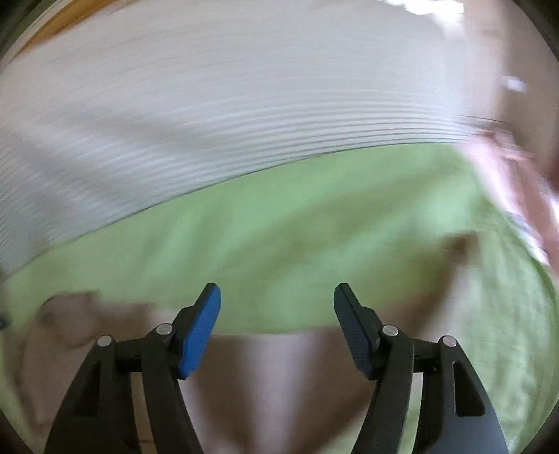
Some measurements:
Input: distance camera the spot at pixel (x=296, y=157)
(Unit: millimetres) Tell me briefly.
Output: Seen from the camera, the spot at pixel (x=296, y=157) lies at a depth of 269 mm.
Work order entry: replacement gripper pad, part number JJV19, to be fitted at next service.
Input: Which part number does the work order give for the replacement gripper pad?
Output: The work order gives part number JJV19.
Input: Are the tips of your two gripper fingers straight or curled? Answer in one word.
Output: Straight
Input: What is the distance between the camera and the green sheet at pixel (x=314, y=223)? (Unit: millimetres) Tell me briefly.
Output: Looking through the camera, the green sheet at pixel (x=314, y=223) is about 220 mm away.
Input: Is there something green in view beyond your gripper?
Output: Yes, there is.
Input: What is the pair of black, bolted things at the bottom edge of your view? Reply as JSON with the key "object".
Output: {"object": "gripper fingers"}
